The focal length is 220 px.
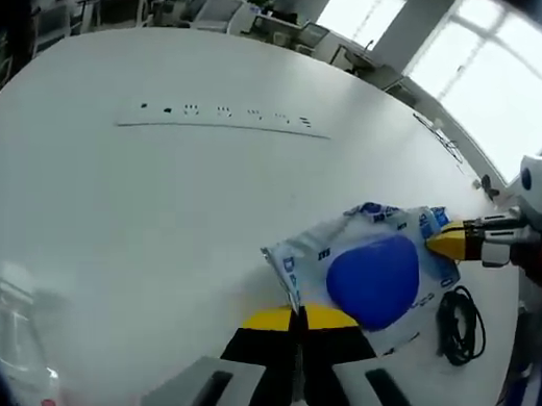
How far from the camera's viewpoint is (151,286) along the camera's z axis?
0.117m

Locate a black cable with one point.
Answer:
(462, 328)

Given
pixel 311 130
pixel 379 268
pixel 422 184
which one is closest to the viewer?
pixel 379 268

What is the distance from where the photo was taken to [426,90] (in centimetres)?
174.7

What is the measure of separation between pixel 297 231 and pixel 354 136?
0.259 m

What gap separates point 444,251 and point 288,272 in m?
0.173

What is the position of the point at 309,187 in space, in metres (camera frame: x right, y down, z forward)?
(0.039, -0.016, 0.224)

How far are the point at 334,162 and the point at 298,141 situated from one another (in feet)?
0.178

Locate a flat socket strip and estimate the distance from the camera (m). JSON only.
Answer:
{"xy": [222, 117], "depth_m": 0.251}

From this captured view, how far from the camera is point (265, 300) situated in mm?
138

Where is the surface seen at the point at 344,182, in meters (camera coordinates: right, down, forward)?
(0.089, -0.025, 0.255)

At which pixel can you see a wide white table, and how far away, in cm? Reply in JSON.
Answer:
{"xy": [168, 201], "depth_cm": 15.8}

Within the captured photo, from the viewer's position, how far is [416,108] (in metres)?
1.861

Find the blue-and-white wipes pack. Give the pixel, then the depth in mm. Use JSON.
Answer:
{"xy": [371, 271], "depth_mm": 144}

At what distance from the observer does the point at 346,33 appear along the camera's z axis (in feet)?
8.590

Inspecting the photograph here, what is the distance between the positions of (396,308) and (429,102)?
251.2cm

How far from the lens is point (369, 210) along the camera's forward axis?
177 mm

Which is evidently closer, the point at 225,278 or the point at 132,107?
the point at 225,278

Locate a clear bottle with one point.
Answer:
(23, 366)

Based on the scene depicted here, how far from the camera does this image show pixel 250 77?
0.363 m

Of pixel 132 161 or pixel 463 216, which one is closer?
pixel 132 161

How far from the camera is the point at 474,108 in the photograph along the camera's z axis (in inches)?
50.89
